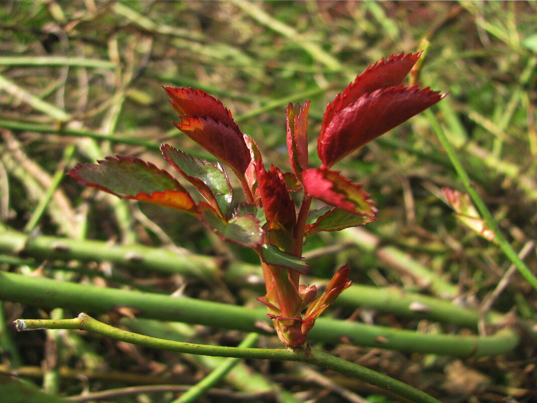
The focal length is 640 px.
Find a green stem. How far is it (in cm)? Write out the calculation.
Position in the image: (50, 190)
Opposite edges: (28, 231), (73, 146)
Size in the image = sqrt((73 - 28)**2 + (231 - 146)**2) = 96 px
Actual size ~ 3.1 cm
Depth = focal length * actual size / size in the image = 640 * 3.1 / 96 = 20.7 cm
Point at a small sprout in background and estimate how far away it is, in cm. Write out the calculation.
Position in the image: (467, 213)
Opposite edges: (444, 187), (493, 241)
Size in the image = sqrt((493 - 444)**2 + (241 - 187)**2) = 73 px
Actual size ~ 1.8 cm
Depth = focal length * actual size / size in the image = 640 * 1.8 / 73 = 15.8 cm
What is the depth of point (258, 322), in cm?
16.2
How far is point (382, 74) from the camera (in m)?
0.110
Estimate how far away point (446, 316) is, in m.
0.194
